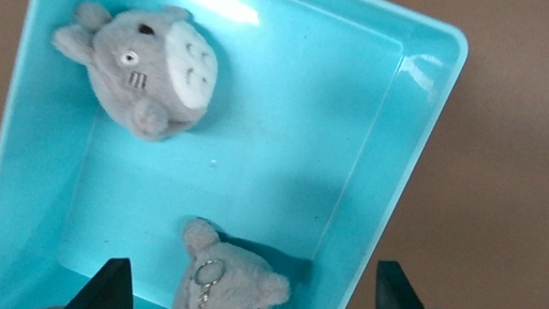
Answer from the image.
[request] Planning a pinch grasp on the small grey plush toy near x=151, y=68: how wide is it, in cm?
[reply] 8 cm
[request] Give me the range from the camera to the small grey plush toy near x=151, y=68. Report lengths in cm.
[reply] 26 cm
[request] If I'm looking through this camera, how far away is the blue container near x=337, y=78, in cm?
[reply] 34 cm
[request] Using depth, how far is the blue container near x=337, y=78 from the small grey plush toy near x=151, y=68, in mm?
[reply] 146 mm
